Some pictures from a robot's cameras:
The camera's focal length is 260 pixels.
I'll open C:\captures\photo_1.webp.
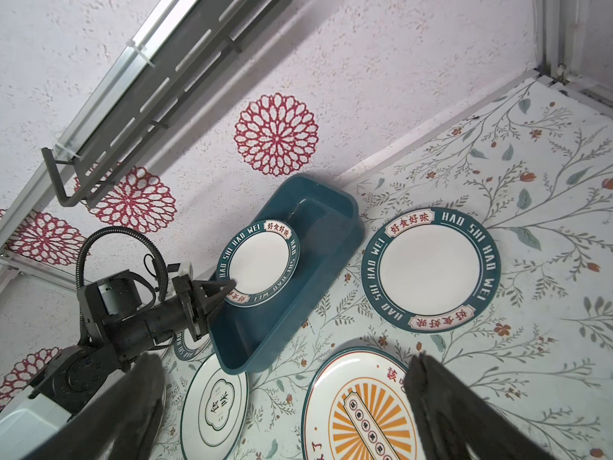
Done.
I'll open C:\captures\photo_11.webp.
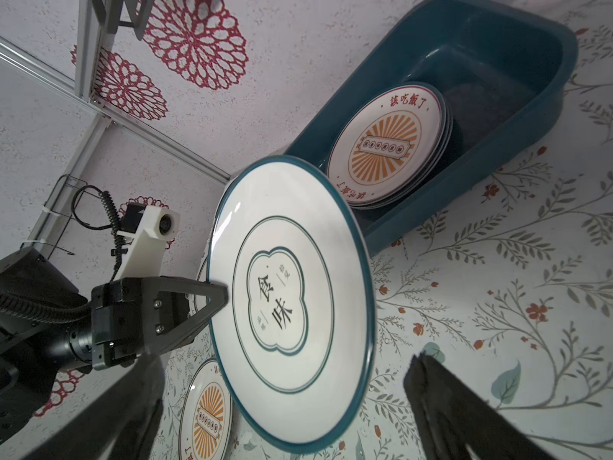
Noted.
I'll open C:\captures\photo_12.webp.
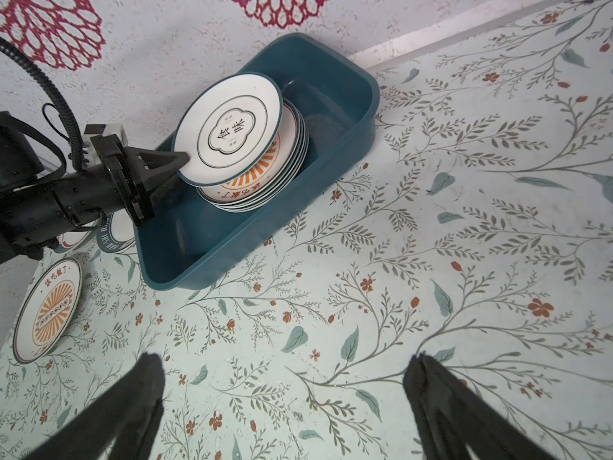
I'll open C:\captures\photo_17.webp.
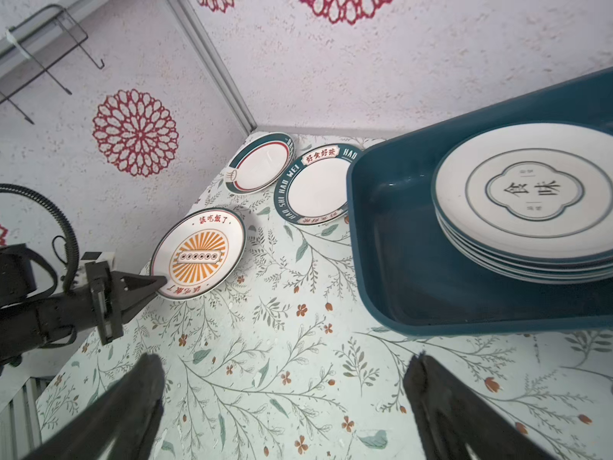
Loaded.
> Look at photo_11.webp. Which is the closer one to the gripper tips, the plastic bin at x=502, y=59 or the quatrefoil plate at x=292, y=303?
Closer one's the quatrefoil plate.
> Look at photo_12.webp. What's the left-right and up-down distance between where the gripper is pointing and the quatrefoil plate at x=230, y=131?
Move 8.3 cm to the left and 3.2 cm up to align with the quatrefoil plate at x=230, y=131.
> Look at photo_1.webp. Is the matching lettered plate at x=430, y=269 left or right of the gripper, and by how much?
20.7 cm to the right.
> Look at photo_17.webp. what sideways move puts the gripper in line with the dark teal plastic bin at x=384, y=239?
Maybe 13.3 cm to the right.
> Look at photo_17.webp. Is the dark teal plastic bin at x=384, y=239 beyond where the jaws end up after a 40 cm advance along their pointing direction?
No
